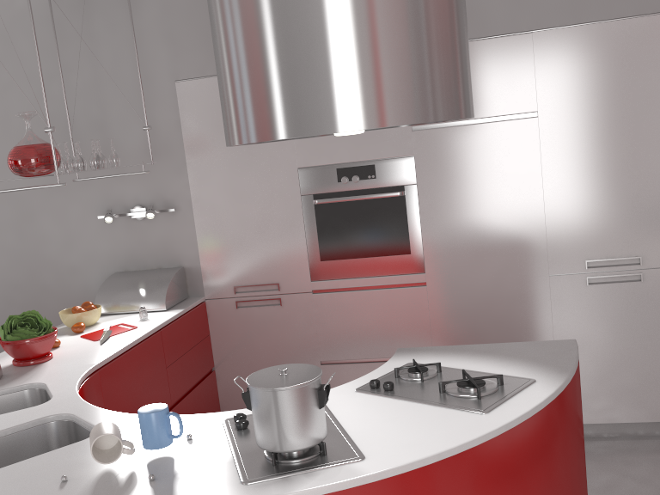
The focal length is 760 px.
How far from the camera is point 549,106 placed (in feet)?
11.9

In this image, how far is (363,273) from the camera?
3.94 meters

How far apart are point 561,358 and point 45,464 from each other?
5.10ft

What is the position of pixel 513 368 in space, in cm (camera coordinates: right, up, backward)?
(57, -37, -236)

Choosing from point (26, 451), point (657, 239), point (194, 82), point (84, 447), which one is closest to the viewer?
point (84, 447)

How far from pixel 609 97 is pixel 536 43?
1.38 feet

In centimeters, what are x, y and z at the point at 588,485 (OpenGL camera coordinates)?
(115, -106, -339)

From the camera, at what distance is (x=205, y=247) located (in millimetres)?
4083

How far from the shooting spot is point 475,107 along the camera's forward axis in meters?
3.70

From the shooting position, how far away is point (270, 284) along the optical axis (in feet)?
13.3

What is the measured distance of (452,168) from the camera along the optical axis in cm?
377

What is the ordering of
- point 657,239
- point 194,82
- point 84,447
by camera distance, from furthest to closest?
point 194,82 > point 657,239 > point 84,447

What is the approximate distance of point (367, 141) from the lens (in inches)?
151

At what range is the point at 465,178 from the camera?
3765 millimetres

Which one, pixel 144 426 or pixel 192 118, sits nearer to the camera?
pixel 144 426

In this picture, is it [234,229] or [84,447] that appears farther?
[234,229]

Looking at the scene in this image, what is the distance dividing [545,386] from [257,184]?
85.7 inches

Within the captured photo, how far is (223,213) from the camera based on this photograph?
4.03m

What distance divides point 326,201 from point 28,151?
4.78 feet

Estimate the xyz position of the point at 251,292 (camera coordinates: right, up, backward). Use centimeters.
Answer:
(-42, -24, -407)

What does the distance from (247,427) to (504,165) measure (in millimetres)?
2145

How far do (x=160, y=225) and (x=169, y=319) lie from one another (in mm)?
667

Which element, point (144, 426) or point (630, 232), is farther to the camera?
point (630, 232)
